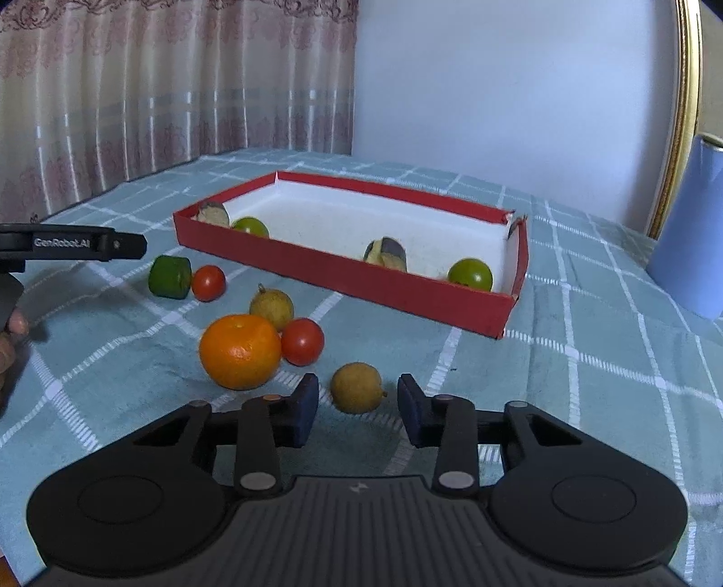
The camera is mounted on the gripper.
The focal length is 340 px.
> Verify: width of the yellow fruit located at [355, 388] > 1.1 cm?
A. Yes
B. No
A. Yes
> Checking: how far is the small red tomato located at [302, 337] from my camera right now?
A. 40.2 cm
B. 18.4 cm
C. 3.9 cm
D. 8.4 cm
B. 18.4 cm
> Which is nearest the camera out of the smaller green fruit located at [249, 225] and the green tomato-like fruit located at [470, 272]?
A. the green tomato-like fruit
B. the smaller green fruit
A. the green tomato-like fruit
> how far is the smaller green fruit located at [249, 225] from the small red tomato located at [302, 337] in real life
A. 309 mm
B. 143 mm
B. 143 mm
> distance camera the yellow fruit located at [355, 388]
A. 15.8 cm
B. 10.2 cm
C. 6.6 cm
A. 15.8 cm
